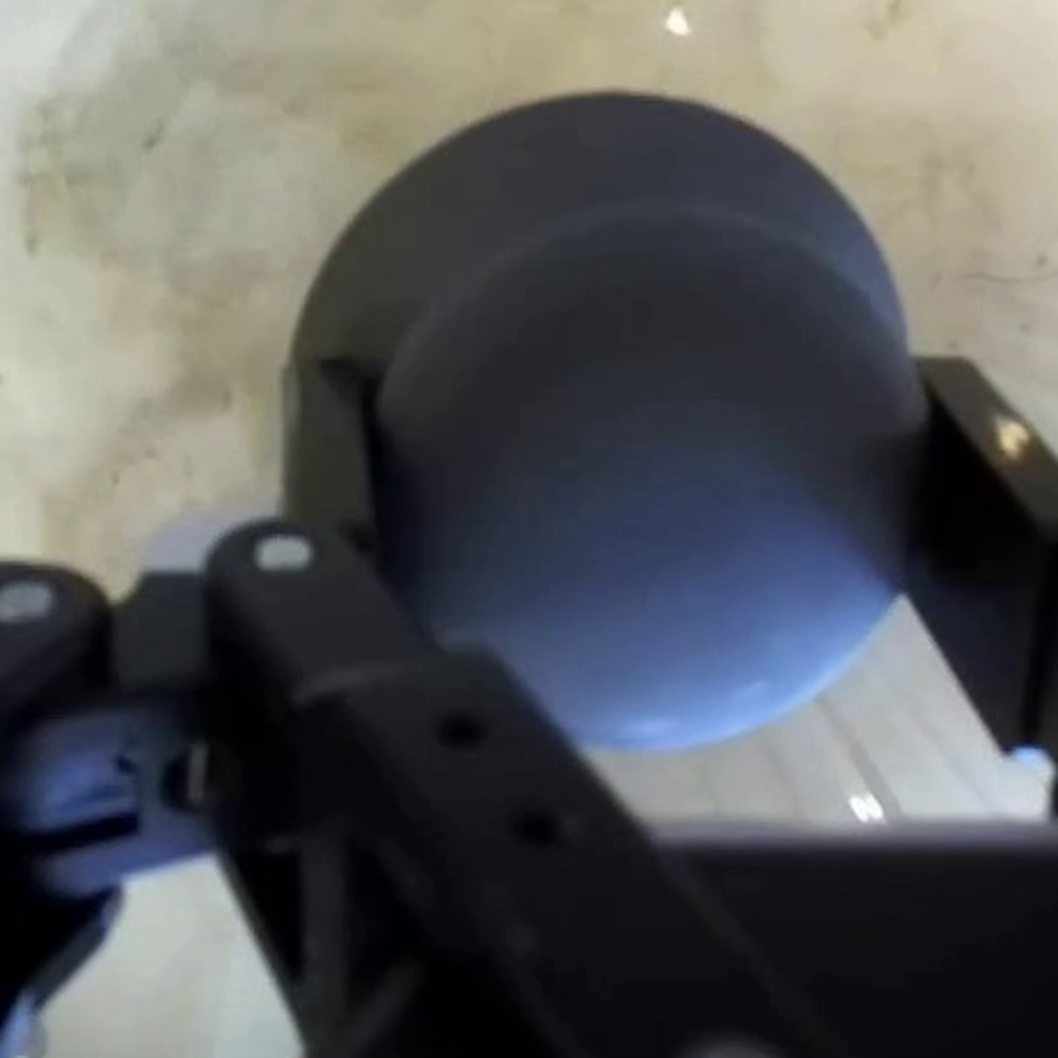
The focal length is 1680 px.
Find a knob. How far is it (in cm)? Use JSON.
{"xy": [644, 285], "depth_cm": 15.5}
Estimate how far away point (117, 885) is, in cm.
12.1
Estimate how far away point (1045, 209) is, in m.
0.243
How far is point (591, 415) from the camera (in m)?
0.155
